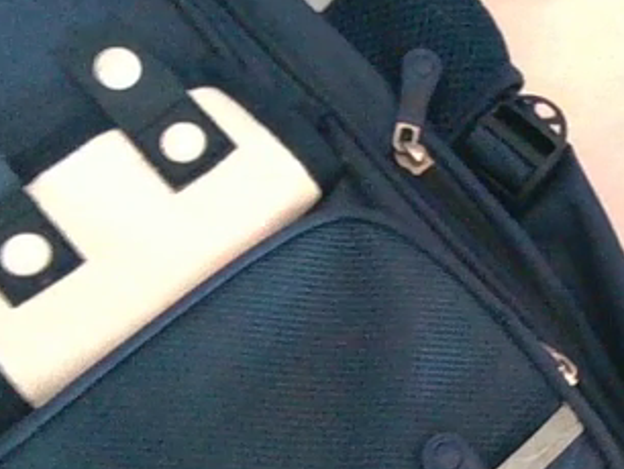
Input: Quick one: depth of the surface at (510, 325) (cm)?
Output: 23 cm, roughly.
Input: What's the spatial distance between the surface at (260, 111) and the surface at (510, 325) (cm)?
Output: Roughly 11 cm in a straight line.
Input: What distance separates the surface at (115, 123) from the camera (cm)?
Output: 27 cm, roughly.
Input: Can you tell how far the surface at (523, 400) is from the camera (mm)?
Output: The camera is 229 mm from the surface at (523, 400).
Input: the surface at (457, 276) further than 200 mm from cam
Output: Yes.
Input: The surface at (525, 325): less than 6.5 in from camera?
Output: No.
